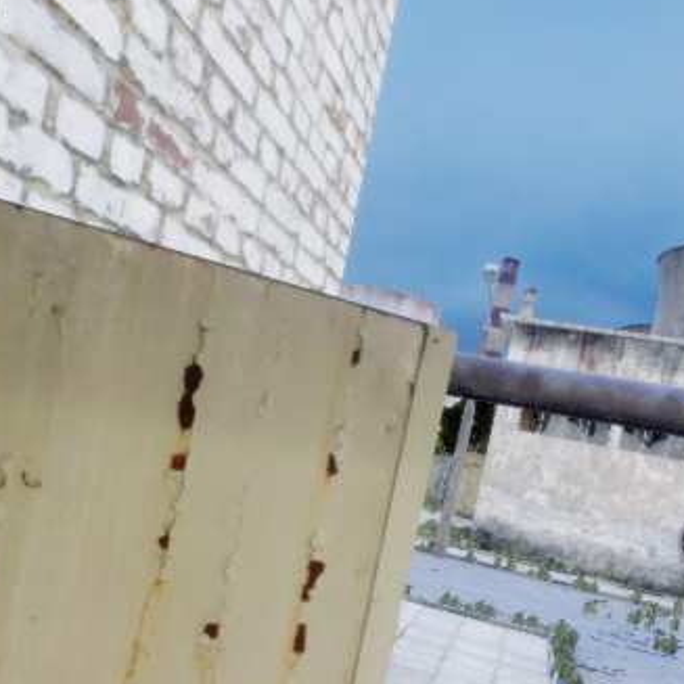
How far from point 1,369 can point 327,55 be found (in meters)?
5.35

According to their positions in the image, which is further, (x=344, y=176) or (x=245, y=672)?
(x=344, y=176)

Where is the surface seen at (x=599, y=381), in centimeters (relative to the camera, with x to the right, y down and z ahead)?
(361, 61, 945)

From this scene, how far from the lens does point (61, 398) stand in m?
1.88

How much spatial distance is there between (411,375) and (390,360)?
0.31 feet

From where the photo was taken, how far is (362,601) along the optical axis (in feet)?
7.23

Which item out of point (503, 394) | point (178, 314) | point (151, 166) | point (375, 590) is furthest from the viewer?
point (503, 394)

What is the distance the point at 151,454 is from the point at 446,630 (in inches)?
539

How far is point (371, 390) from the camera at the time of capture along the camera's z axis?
2255mm

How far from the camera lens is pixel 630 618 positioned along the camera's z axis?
61.1 feet

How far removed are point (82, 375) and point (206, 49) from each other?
10.8 ft

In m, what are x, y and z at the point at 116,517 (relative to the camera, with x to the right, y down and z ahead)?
(-0.67, 0.52, 1.91)

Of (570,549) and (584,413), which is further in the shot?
(570,549)

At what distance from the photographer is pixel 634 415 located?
30.4ft

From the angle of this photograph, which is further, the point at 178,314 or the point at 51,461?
the point at 178,314

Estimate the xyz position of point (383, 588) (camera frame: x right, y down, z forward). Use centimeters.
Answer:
(15, 87, 224)

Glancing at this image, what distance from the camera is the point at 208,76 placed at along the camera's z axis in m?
4.68

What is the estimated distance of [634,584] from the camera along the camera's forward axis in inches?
1013

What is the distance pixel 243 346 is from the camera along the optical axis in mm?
2093

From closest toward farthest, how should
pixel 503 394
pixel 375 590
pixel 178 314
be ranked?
pixel 178 314 → pixel 375 590 → pixel 503 394

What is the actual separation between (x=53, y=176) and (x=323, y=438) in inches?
84.5

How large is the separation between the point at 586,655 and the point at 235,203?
44.4 feet

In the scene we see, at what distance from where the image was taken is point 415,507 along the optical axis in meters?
2.30
